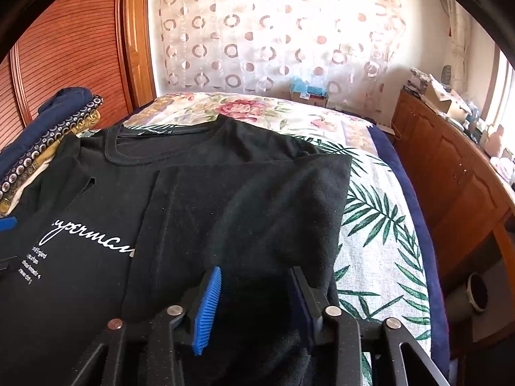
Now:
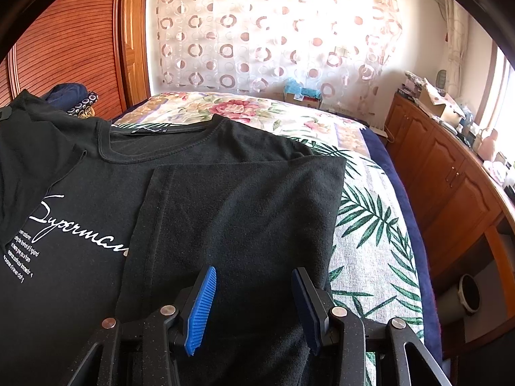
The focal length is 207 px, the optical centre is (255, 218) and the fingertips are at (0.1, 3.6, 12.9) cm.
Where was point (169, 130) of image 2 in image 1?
[174, 131]
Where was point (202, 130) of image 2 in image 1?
[207, 131]
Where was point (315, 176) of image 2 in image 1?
[320, 175]
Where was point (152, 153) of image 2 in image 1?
[157, 155]
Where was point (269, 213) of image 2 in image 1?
[275, 212]
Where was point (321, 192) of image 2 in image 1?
[326, 191]
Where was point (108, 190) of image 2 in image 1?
[114, 192]
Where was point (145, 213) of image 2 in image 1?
[151, 215]
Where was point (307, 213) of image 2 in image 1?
[313, 212]
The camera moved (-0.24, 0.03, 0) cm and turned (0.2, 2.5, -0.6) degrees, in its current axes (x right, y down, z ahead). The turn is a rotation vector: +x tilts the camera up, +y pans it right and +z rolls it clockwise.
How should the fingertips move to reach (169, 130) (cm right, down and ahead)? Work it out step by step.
Same point in image 1: (174, 131)
Lens distortion: too large to triangulate
Estimated depth ≈ 23.2 cm
Right of the camera ≈ -11.1 cm
Down from the camera ≈ -11.4 cm
Offset = (right, down, depth) − fingertips = (-11.1, -11.4, 23.2) − (0.1, 3.6, 12.9) = (-11.2, -15.0, 10.3) cm
Between the fingers? no
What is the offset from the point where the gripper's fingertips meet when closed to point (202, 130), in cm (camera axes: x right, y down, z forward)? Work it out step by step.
Same point in image 1: (207, 131)
Lens distortion: small
Without the rotation = (207, 131) rotated by (-0.2, -2.5, 0.6) degrees = (198, 130)
Disparity in x = 198 − 202 = -4 px, too small to triangulate
Estimated depth ≈ 22.3 cm
Right of the camera ≈ -6.3 cm
Down from the camera ≈ -10.4 cm
Offset = (right, down, depth) − fingertips = (-6.3, -10.4, 22.3) − (0.1, 3.6, 12.9) = (-6.4, -14.0, 9.4) cm
Between the fingers? no
